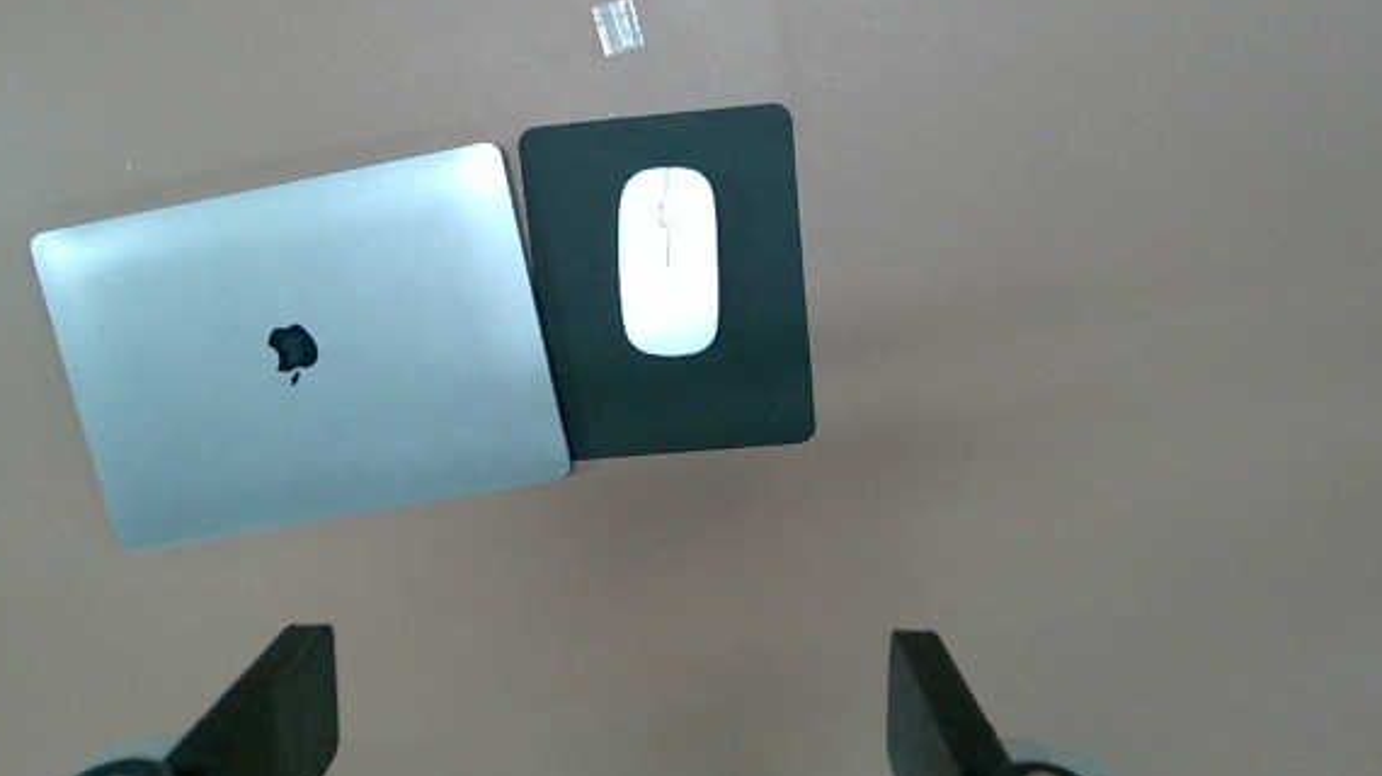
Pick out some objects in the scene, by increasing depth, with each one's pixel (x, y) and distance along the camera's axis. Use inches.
white computer mouse: [667, 234]; 22.0 in
silver laptop: [367, 340]; 22.7 in
black mouse pad: [752, 386]; 22.8 in

